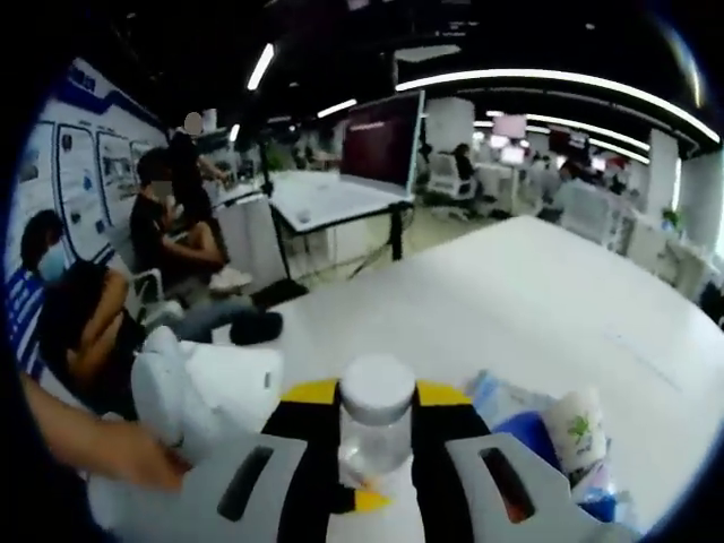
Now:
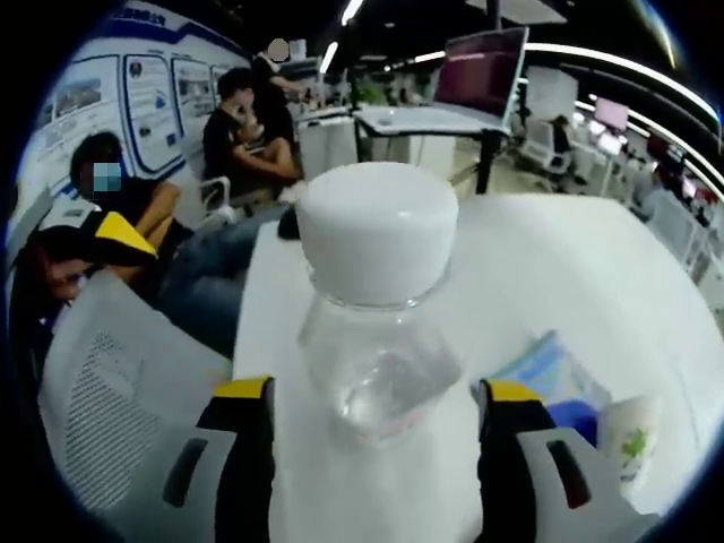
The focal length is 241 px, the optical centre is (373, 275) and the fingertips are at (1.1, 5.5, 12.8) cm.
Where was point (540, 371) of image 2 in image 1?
[481, 403]
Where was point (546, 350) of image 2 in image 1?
[482, 386]
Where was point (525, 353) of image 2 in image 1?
[465, 390]
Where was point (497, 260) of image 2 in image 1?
[423, 323]
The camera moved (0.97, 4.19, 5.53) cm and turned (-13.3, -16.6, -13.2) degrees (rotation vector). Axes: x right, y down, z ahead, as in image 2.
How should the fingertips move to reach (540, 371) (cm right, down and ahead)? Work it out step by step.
Match in image 1: (481, 403)
Lens distortion: too large to triangulate
Depth by eye ≈ 16.3 cm
Right of the camera ≈ 14.8 cm
Down from the camera ≈ 8.5 cm
From the fingertips = (right, down, depth) − fingertips = (14.8, 8.5, 16.3) − (1.1, 5.5, 12.8) = (13.7, 3.0, 3.5) cm
Would the fingertips close on that exact spot? no
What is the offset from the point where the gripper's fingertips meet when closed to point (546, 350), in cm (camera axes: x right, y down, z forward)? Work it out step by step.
Match in image 1: (482, 386)
Lens distortion: too large to triangulate
Depth by eye ≈ 17.1 cm
Right of the camera ≈ 15.9 cm
Down from the camera ≈ 6.9 cm
From the fingertips = (right, down, depth) − fingertips = (15.9, 6.9, 17.1) − (1.1, 5.5, 12.8) = (14.8, 1.4, 4.3) cm
Would the fingertips close on that exact spot? no
